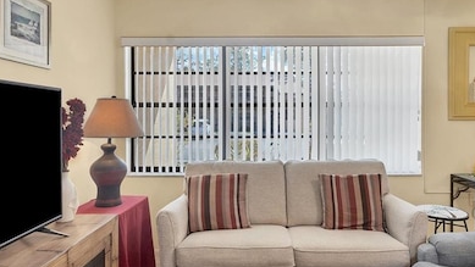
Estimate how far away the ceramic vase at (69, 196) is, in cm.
198.7
